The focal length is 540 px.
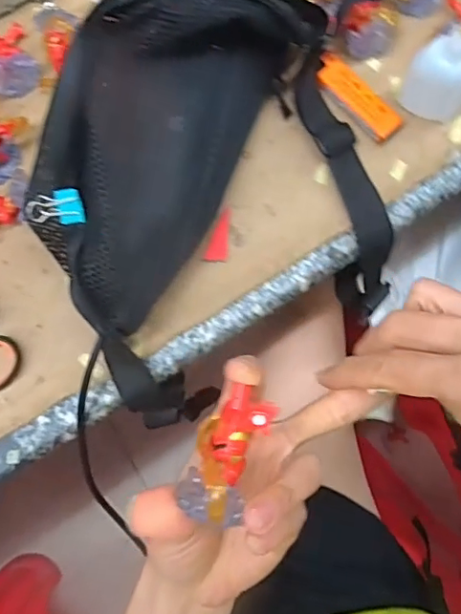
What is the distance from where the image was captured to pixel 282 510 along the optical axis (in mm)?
216

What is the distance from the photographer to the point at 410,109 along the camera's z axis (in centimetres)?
36.7

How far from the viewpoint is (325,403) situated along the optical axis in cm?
26.4

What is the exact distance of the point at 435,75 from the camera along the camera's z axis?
0.332 m

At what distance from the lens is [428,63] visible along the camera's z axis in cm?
33.0

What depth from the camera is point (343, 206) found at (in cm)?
37.4

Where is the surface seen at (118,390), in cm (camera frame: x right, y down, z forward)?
(-7.4, 5.4, 38.1)

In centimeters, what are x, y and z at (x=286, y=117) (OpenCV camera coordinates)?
(4.1, -13.9, 38.3)

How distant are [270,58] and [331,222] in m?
0.119

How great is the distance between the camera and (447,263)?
60.3 cm

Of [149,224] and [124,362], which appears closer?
[149,224]

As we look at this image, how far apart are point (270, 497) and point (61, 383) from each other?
0.681ft

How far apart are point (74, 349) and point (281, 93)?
22.8 centimetres

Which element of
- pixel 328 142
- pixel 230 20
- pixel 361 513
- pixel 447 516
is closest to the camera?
pixel 230 20

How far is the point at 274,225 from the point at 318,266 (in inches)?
1.69

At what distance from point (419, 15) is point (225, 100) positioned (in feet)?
0.617

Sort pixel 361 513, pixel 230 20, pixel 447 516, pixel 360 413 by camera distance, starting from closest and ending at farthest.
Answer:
pixel 360 413, pixel 230 20, pixel 361 513, pixel 447 516

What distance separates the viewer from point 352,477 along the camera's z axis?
57.5 cm

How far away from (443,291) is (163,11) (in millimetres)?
215

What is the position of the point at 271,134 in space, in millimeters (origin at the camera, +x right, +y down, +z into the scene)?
(30, -127, 386)

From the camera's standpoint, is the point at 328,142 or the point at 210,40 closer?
the point at 210,40

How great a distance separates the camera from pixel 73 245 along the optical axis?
0.317 metres

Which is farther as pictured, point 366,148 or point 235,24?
point 366,148
